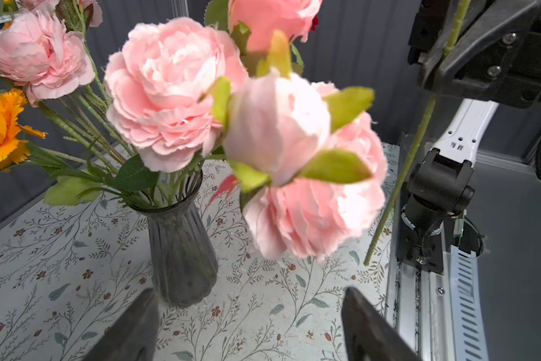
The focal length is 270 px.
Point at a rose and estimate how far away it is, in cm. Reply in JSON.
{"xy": [173, 58], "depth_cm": 12.1}
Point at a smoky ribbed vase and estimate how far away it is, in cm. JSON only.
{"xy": [184, 263], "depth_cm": 37.5}
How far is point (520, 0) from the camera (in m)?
0.17
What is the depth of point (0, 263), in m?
0.49
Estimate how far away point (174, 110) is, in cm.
12.3
